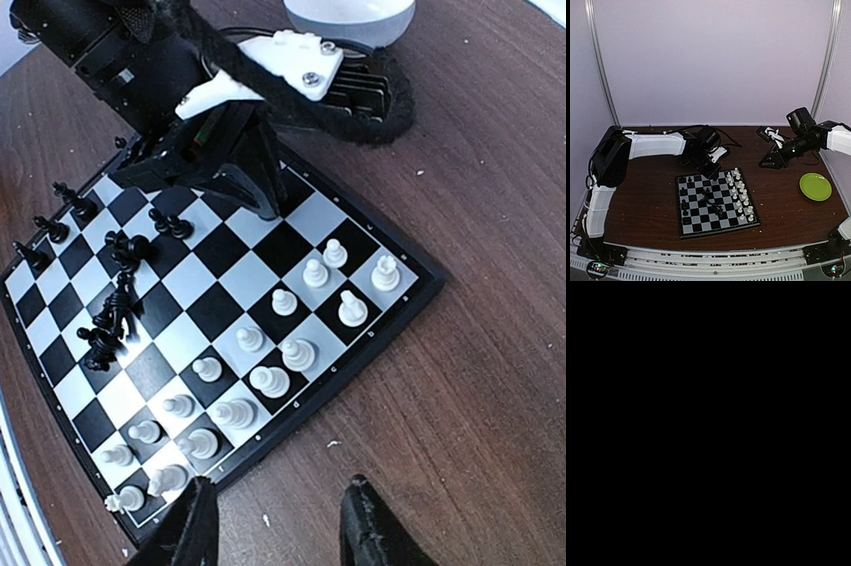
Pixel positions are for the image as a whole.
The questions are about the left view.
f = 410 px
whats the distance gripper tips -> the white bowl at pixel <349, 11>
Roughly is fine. 35 cm away.
